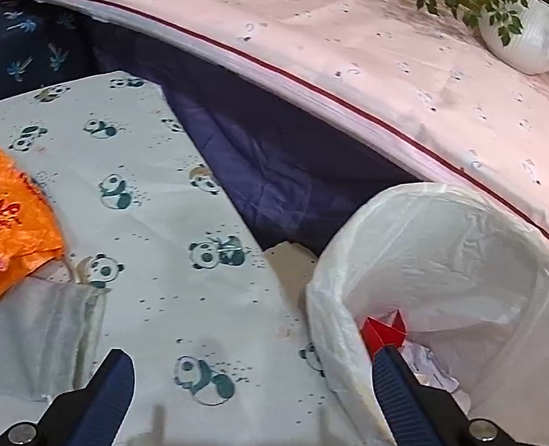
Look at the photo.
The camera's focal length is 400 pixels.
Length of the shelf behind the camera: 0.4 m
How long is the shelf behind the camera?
The shelf behind the camera is 0.4 m long.
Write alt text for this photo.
A panda-print tabletop beside a bin with a white liner, seen from a gripper's camera.
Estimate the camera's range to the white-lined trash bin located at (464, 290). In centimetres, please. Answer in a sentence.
The distance between the lens and the white-lined trash bin located at (464, 290) is 36.7 cm.
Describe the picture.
A gripper's dark, rounded fingertips show at the bottom edge, above a panda-print surface with orange and grey items on the left and a white-lined bin on the right, with a pink-covered table behind.
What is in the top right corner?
A leafy plant in a white pot
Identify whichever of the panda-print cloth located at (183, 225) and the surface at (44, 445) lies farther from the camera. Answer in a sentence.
Of the pair the panda-print cloth located at (183, 225) and the surface at (44, 445), the one farther out is the panda-print cloth located at (183, 225).
